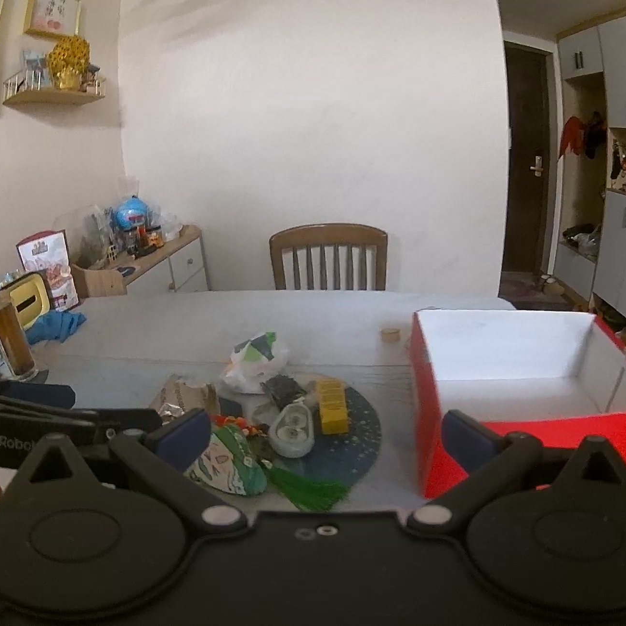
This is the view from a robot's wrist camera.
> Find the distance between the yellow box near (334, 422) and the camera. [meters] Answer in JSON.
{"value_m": 0.400}
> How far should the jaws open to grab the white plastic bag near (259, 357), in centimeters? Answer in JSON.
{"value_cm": 6.8}
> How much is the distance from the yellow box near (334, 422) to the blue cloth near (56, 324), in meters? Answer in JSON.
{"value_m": 0.725}
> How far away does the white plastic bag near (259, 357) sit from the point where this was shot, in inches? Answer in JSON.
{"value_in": 19.6}
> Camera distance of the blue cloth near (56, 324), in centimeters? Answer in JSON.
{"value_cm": 67.7}
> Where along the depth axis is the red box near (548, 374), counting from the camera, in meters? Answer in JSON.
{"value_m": 0.470}
